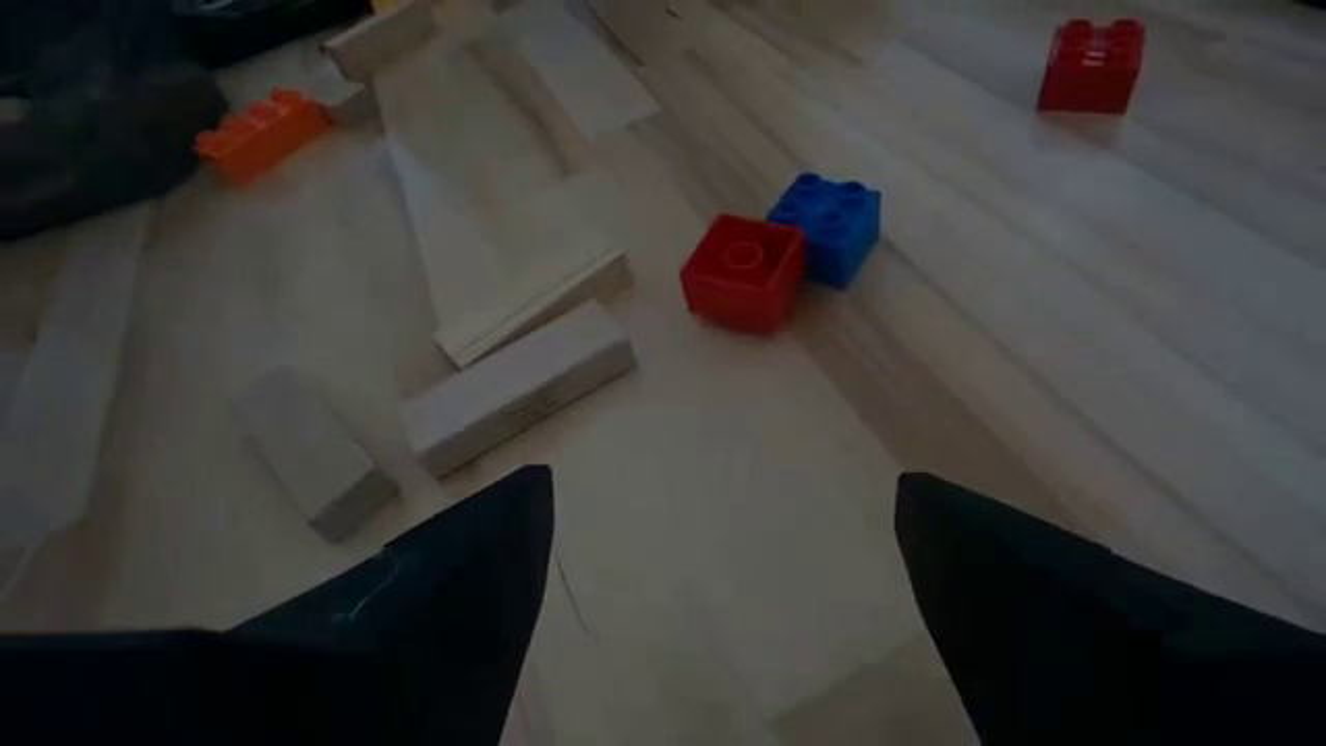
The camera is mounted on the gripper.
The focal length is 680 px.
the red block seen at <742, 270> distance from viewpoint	8.6 inches
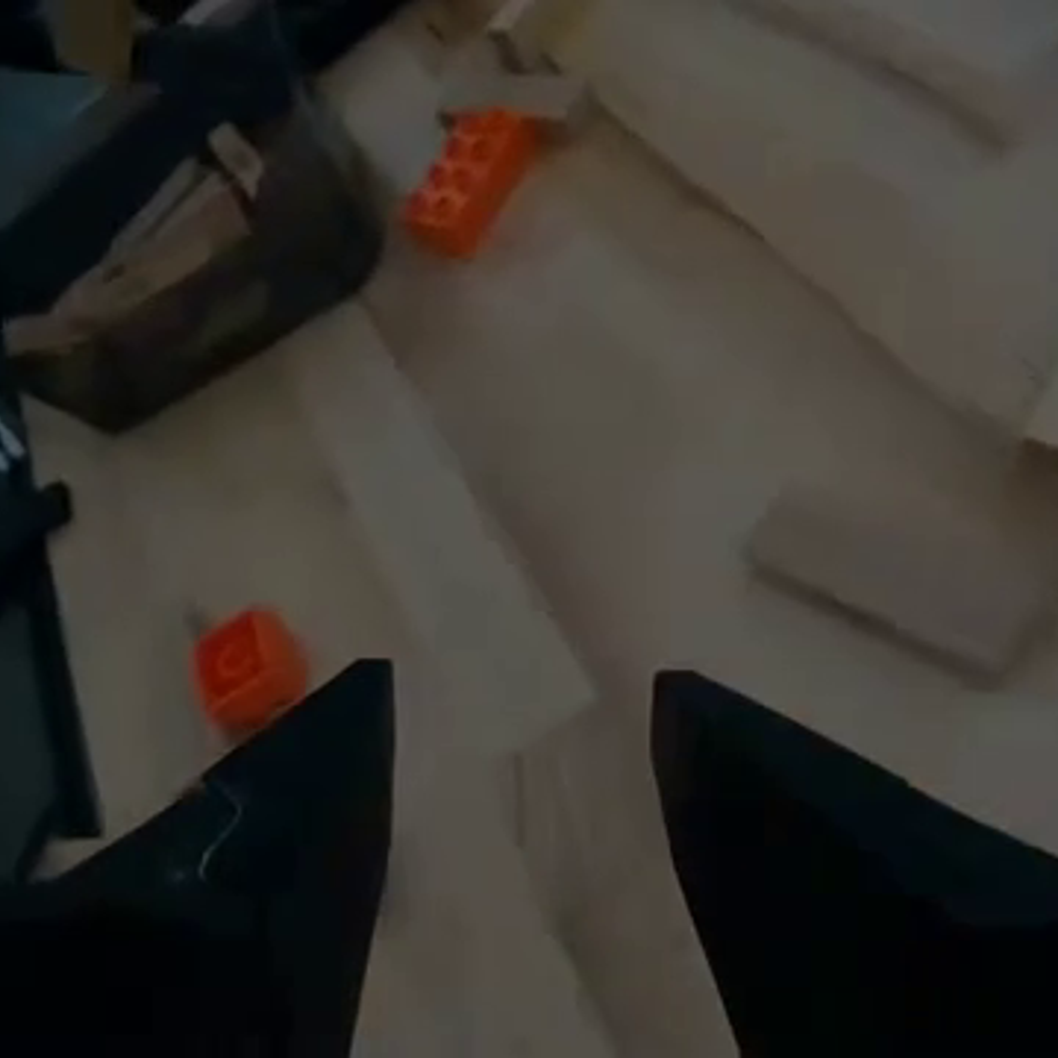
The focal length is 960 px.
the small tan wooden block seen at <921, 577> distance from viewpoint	10.1 inches
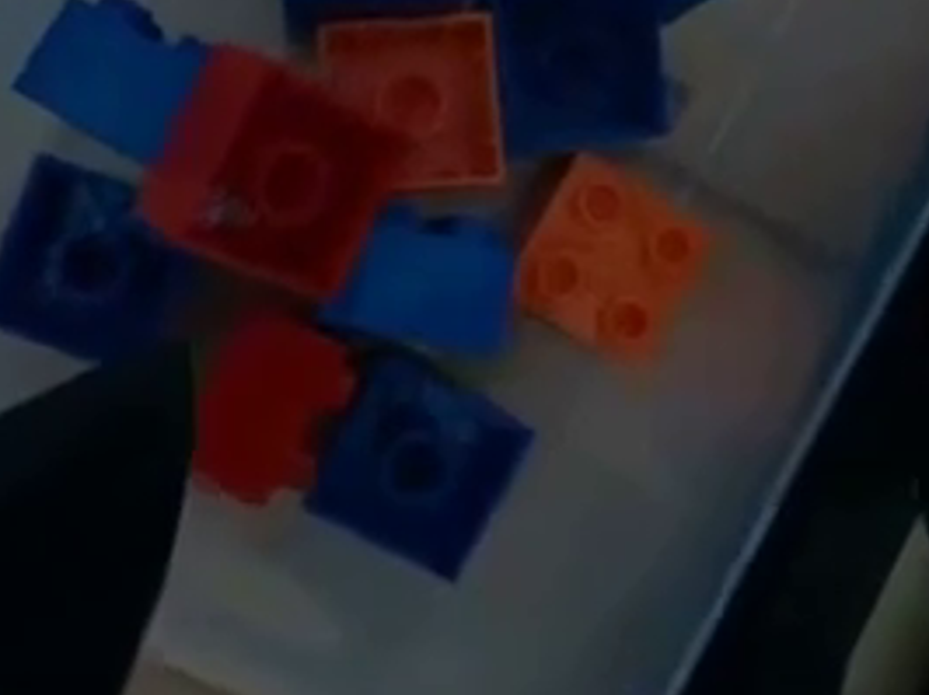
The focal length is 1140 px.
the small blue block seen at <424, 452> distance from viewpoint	8.3 inches
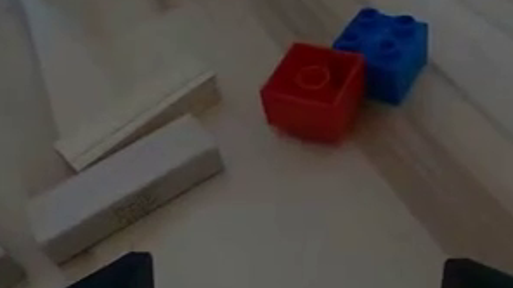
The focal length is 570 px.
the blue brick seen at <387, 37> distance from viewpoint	9.1 inches
